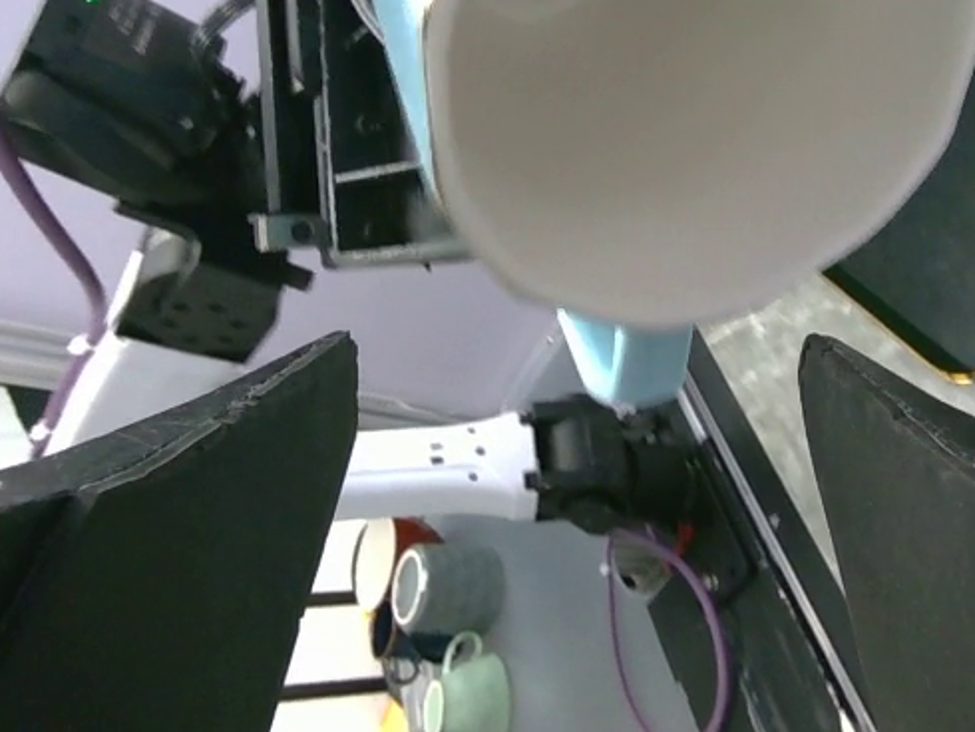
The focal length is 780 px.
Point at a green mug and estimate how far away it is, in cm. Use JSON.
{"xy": [468, 701], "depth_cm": 72.2}
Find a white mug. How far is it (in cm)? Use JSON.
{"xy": [681, 10], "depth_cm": 12.2}
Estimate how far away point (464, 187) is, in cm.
9.3
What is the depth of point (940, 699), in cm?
8.5
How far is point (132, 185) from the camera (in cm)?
26.9
